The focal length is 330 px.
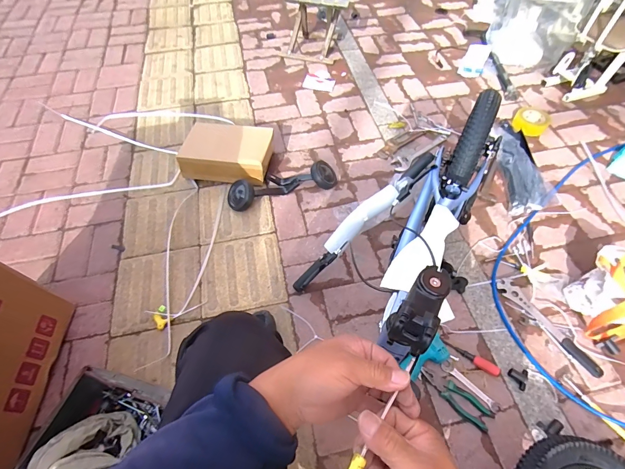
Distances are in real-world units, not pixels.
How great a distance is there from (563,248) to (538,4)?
4.184 ft

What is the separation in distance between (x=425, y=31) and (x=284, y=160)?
128.7cm

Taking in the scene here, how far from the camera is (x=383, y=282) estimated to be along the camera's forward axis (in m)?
0.567

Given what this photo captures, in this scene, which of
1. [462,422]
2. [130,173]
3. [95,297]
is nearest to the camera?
[462,422]

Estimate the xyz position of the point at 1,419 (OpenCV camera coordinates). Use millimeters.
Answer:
(-670, 399, 702)

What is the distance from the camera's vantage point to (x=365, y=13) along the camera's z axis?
2009 millimetres

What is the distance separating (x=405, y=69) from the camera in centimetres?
164.2

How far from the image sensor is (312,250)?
105.6 cm

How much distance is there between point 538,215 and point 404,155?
51.7 cm

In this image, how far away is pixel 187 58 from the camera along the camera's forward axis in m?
1.735

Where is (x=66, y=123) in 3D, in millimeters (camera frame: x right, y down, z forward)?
(-1075, -485, 1423)

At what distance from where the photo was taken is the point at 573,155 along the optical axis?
1.285 meters

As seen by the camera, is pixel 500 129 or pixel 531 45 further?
pixel 531 45

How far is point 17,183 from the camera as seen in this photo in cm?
123.5

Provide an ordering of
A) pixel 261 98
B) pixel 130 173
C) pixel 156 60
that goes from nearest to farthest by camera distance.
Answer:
1. pixel 130 173
2. pixel 261 98
3. pixel 156 60

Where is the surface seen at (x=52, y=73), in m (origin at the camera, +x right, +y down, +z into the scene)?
(-1.395, -0.863, 1.746)

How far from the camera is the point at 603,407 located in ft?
2.634

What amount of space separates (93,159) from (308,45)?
1226mm

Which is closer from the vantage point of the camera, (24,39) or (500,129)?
(500,129)

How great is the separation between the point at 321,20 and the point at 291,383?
2156mm

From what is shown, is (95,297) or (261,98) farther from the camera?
(261,98)

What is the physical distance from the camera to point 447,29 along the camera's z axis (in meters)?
1.861

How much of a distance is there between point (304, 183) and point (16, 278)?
84.7 centimetres
